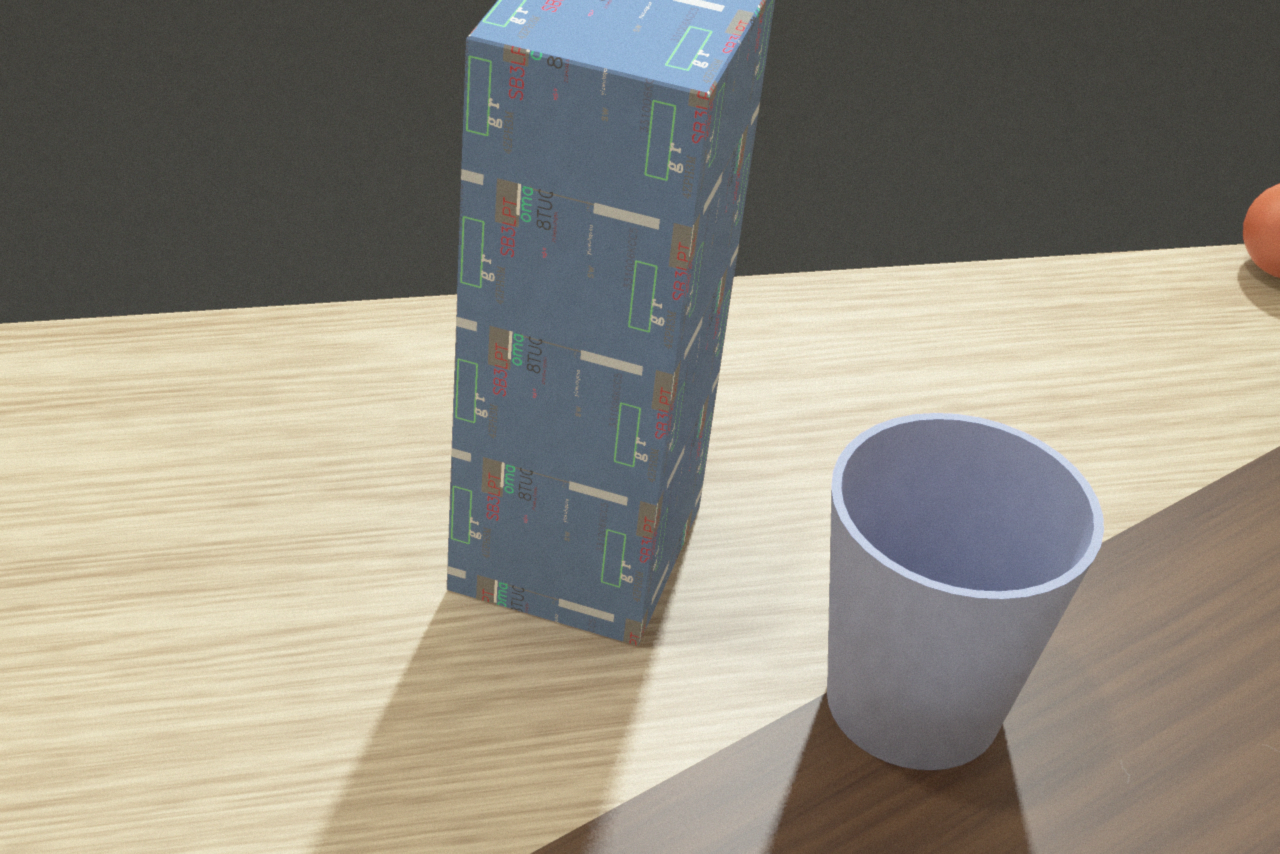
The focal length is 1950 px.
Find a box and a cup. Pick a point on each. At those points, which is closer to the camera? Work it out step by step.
Box: pixel (594, 294), depth ~ 57.2 cm
Cup: pixel (955, 528), depth ~ 64.1 cm
Comparison: 57.2 < 64.1
Closer to the camera: box
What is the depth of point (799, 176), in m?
2.476
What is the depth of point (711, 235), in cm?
58.2
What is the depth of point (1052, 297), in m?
0.836
